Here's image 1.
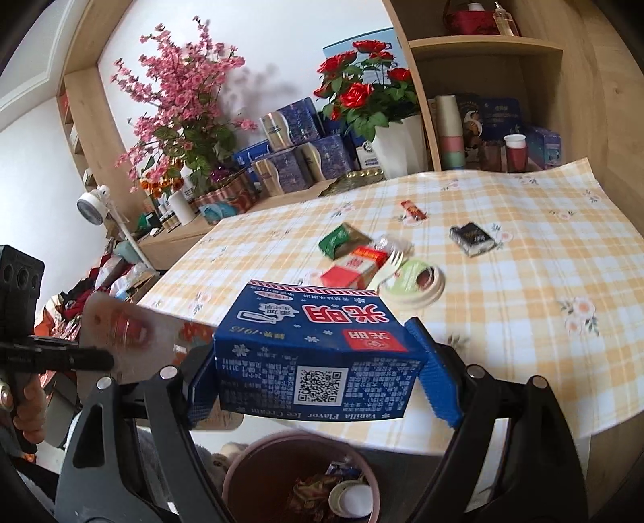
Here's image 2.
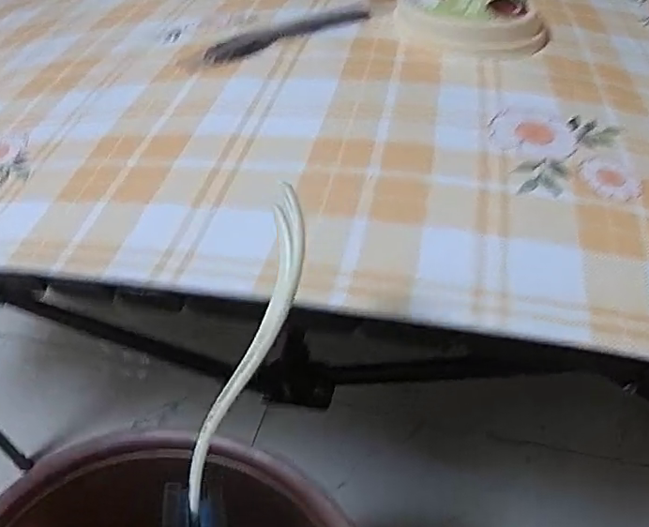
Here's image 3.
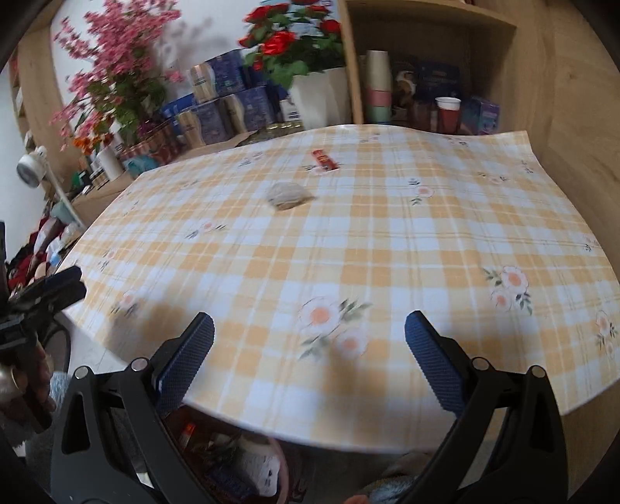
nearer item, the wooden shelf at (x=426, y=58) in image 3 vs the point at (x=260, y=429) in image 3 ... The point at (x=260, y=429) in image 3
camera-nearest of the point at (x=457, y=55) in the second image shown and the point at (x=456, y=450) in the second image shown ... The point at (x=457, y=55) in the second image shown
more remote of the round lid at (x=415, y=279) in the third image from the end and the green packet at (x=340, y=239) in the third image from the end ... The green packet
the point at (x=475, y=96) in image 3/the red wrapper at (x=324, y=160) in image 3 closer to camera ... The red wrapper at (x=324, y=160) in image 3
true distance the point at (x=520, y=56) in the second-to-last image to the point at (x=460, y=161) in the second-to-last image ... 110 millimetres
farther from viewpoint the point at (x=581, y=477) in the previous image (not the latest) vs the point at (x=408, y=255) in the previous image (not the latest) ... The point at (x=581, y=477) in the previous image (not the latest)
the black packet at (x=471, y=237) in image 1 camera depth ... 319 millimetres
